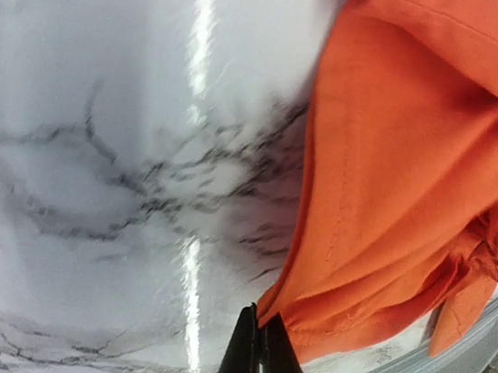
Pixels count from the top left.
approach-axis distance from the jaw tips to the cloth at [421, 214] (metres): 0.05
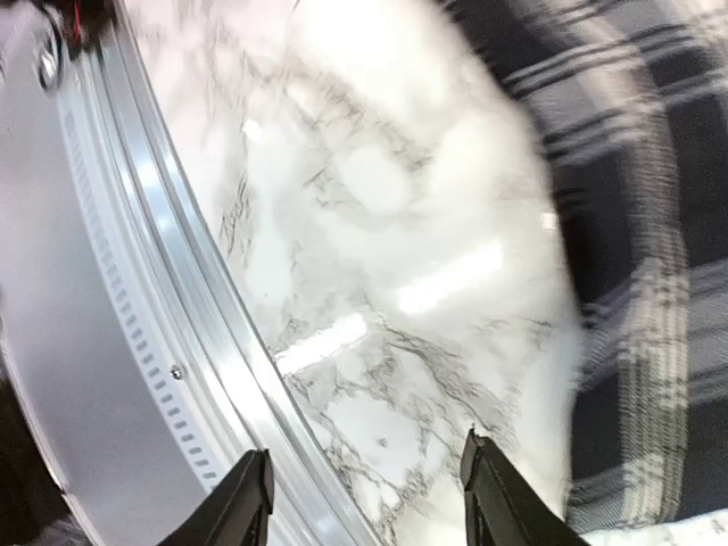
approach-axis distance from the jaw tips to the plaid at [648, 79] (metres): 0.07
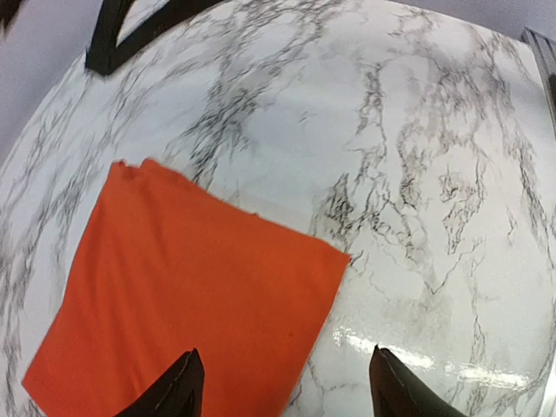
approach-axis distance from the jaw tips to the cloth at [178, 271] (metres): 0.09
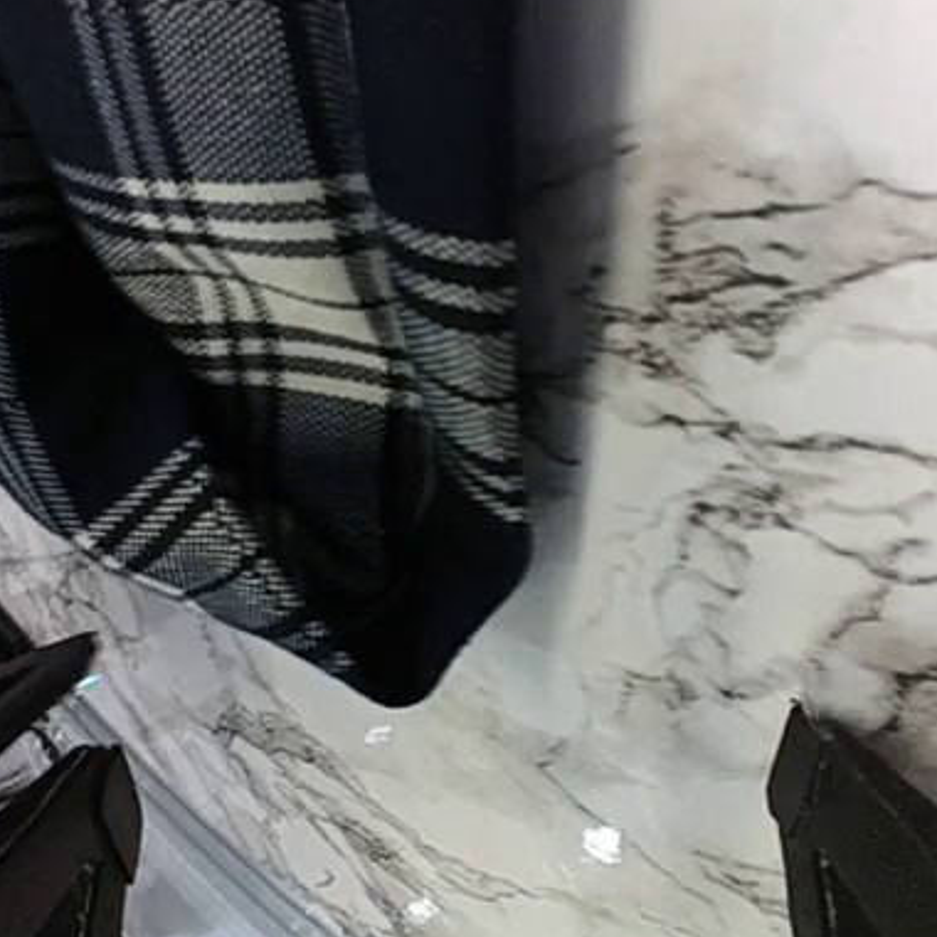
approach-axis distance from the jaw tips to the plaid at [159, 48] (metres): 0.03
